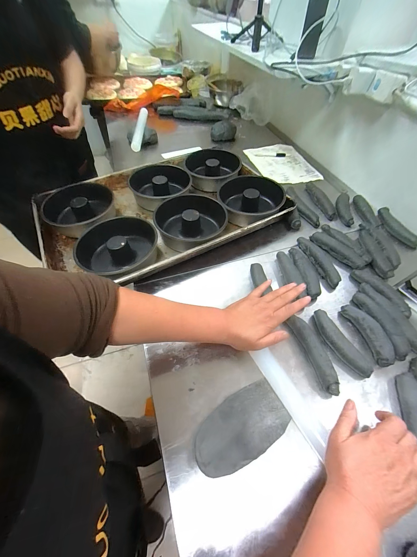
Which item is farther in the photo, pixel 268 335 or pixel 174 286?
pixel 174 286

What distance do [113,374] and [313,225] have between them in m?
1.163

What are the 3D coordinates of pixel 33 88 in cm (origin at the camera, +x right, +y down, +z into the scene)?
(-44.5, -48.3, 58.3)

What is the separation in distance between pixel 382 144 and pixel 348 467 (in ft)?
2.478

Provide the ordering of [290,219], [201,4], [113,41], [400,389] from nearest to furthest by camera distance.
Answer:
[400,389] → [290,219] → [113,41] → [201,4]

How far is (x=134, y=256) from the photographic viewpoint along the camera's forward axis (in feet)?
1.788

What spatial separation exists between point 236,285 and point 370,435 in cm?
31.5

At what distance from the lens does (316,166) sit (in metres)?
0.800

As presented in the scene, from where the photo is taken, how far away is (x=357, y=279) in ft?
1.648

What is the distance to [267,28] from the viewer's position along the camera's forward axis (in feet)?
2.545

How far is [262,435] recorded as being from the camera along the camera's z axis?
1.097 ft

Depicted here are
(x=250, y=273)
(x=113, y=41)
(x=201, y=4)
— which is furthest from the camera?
(x=201, y=4)

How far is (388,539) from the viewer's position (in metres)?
0.282

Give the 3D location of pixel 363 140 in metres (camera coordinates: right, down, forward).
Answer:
(0.442, -0.391, 0.654)

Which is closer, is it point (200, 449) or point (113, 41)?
point (200, 449)

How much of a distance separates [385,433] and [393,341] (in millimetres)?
176

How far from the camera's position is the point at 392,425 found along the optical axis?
29.7 cm

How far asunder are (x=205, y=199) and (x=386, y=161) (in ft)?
1.757

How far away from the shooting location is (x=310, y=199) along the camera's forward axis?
2.362 ft

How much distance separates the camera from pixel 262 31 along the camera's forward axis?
77.4 centimetres

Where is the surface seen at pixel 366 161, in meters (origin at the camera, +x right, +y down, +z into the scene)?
(0.468, -0.345, 0.679)

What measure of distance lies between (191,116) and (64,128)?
614mm

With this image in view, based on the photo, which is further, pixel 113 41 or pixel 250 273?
pixel 113 41
